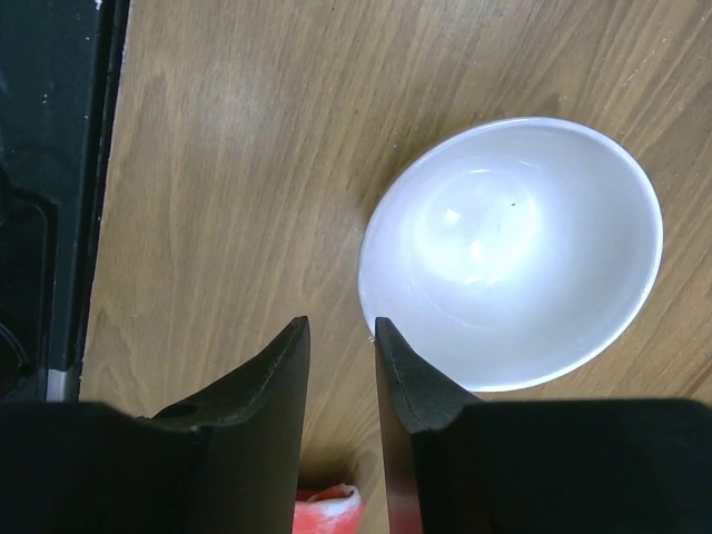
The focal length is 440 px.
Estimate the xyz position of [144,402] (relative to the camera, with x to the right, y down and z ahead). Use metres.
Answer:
(-0.137, 0.085, 0.277)

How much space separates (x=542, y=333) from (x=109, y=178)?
221 mm

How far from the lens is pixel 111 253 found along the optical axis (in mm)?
231

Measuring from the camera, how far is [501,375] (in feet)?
0.65

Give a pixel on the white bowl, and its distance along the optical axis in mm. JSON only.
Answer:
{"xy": [512, 249], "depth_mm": 221}

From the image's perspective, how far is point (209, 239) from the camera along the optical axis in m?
0.23

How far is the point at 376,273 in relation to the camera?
7.84 inches

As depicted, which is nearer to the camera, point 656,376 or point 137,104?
point 137,104

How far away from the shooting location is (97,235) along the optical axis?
0.751 feet

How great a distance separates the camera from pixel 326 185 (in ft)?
0.70

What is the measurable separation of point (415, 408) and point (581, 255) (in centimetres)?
16.2

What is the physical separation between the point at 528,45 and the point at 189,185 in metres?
0.17

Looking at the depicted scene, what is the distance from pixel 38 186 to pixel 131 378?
123mm

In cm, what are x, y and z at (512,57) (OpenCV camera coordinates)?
(6.7, -9.3, 19.0)

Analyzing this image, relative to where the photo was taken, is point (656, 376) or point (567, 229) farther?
point (656, 376)

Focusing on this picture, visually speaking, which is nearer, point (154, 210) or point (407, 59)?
point (407, 59)

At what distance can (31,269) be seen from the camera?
0.753ft

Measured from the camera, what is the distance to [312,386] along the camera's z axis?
27.0 cm
